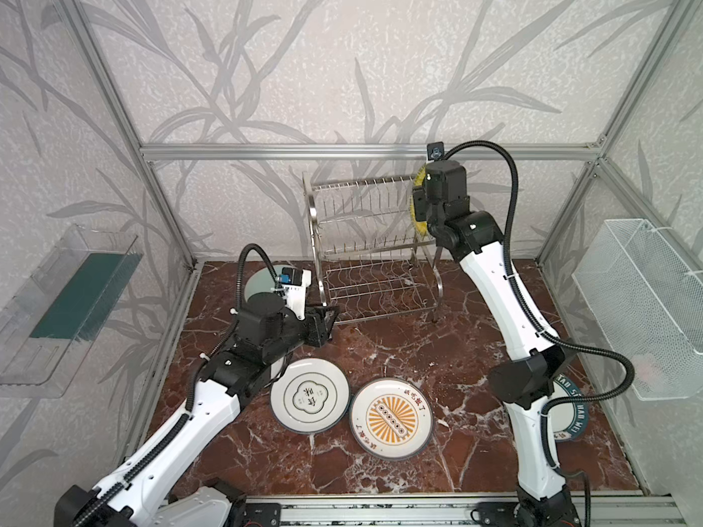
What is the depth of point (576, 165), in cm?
102.3
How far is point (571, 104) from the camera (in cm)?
90.3
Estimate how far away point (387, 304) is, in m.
1.13
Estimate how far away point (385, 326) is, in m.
1.08
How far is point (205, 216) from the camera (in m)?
1.15
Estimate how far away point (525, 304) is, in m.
0.56
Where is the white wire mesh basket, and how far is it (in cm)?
(651, 335), 80.7 cm
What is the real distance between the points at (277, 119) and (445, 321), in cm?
71.3
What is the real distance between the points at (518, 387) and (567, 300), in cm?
75.3
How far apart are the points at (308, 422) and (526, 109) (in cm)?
93.4
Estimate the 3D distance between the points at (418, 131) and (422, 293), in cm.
45.2
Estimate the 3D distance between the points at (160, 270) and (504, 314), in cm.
98.2
